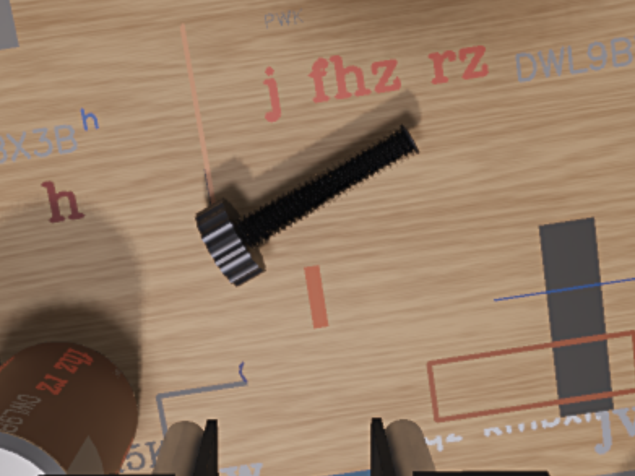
farther from viewpoint the spot at pixel column 578, row 392 vs the can at column 12, row 442 = spot at pixel column 578, row 392
the spot at pixel column 252, row 431 camera range (cm) = 42.6
the bolt at column 246, row 233 z-depth (cm) = 38.1
the spot at pixel column 60, row 467 camera range (cm) = 31.5
dist the can at column 12, row 442 to the spot at pixel column 397, row 408 (cm) = 18.7
the spot at pixel column 624, row 428 z distance from camera (cm) = 42.8
